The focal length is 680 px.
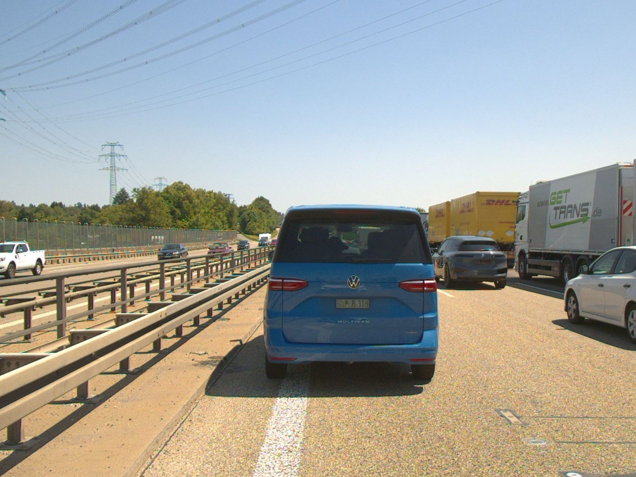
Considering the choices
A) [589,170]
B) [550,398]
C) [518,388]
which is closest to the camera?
[550,398]

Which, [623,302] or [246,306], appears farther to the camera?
[246,306]

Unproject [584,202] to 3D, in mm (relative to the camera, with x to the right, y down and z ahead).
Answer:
(8388, -1063, 21240)

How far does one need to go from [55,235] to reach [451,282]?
4775cm

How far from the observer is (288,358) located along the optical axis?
6.82m

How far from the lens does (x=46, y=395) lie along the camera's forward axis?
434 centimetres

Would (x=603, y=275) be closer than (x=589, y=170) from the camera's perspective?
Yes

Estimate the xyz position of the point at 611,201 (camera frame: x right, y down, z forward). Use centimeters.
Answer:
(837, -101, 1919)

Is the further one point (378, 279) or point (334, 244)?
point (334, 244)

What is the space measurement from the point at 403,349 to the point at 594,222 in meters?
15.8

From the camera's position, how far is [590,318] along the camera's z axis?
40.4ft

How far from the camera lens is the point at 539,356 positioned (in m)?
9.21

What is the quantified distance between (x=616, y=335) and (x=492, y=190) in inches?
1061

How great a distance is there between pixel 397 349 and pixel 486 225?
31924 mm

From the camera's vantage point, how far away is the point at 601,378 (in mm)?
7681

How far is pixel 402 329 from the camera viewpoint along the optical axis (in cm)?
680

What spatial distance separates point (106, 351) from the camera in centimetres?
574

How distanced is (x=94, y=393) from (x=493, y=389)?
3.94 m

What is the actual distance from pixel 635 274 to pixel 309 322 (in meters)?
6.35

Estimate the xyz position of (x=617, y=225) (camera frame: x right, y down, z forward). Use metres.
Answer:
(8.30, -0.34, 18.68)

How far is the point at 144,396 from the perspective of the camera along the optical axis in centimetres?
641

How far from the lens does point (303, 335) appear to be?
688 centimetres

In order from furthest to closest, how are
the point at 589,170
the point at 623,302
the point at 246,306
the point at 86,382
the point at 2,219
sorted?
the point at 2,219, the point at 589,170, the point at 246,306, the point at 623,302, the point at 86,382
